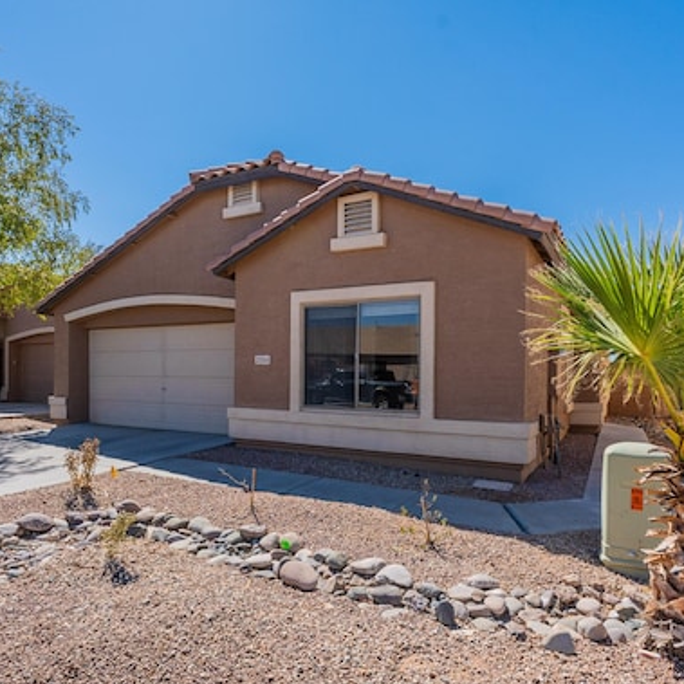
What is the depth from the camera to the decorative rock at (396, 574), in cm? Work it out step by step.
Edges: (376, 573), (413, 585)
Actual size across the view ≈ 32.6 cm
Size in pixels = √((413 - 376)² + (585 - 573)²) = 39 px
Focal length ≈ 540 px
Depth = focal length × actual size / size in pixels = 540 × 32.6 / 39 = 451.4 cm
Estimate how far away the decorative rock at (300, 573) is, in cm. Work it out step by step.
Edges: (276, 575), (319, 575)
Actual size across the view ≈ 35.8 cm
Size in pixels = 319 - 276 = 43 px
Depth = focal length × actual size / size in pixels = 540 × 35.8 / 43 = 449.6 cm
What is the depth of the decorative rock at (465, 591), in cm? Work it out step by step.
Edges: (448, 590), (483, 596)
Actual size across the view ≈ 28.3 cm
Size in pixels = √((483 - 448)² + (596 - 590)²) = 36 px
Depth = focal length × actual size / size in pixels = 540 × 28.3 / 36 = 424.5 cm
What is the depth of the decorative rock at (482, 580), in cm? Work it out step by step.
Edges: (464, 581), (499, 582)
Actual size across the view ≈ 29.0 cm
Size in pixels = √((499 - 464)² + (582 - 581)²) = 35 px
Depth = focal length × actual size / size in pixels = 540 × 29.0 / 35 = 447.4 cm
